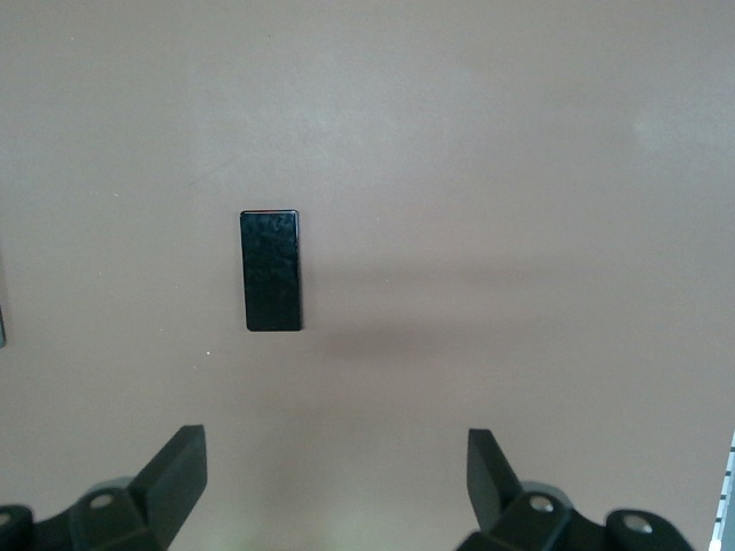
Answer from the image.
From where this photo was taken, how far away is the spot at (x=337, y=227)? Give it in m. ~0.569 m
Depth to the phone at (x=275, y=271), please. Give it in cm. ~57.7 cm
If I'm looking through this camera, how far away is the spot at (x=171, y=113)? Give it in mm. ~539 mm
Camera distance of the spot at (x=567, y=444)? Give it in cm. ~63.4 cm
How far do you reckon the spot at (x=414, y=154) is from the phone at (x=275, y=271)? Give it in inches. ~9.1 in
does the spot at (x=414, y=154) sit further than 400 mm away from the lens yes
